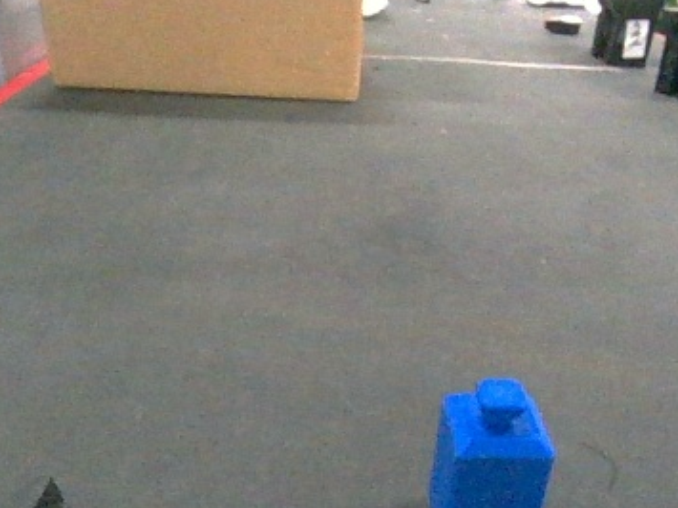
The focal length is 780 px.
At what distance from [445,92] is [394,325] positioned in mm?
772

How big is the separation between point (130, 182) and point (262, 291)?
28.9cm

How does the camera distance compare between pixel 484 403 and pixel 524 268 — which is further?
pixel 524 268

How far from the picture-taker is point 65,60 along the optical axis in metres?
1.16

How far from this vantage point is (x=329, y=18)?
1.12 metres

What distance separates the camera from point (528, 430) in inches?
13.66

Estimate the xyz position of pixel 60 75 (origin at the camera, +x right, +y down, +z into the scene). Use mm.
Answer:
(-409, -260, 1168)

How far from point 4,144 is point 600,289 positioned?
0.70m

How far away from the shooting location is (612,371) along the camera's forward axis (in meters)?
0.53

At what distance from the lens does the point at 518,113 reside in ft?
3.84

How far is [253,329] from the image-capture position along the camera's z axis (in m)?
0.56

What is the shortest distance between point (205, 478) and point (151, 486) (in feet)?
0.10

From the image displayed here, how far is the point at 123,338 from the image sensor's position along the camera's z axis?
54.5 cm

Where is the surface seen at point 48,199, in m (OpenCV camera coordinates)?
(-0.292, -0.053, 0.786)

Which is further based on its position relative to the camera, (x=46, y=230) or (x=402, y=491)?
(x=46, y=230)

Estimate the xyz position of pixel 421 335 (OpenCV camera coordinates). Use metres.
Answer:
(0.060, 0.060, 0.562)

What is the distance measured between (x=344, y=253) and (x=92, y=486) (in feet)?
1.13

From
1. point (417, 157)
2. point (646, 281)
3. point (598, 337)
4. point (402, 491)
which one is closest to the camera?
point (402, 491)

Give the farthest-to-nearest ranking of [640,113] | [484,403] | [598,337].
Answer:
[640,113], [598,337], [484,403]

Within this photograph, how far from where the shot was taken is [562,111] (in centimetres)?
119.6

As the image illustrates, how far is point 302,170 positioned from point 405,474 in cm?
52.2

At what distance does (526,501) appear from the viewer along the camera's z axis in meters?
0.35

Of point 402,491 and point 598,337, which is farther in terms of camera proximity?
point 598,337
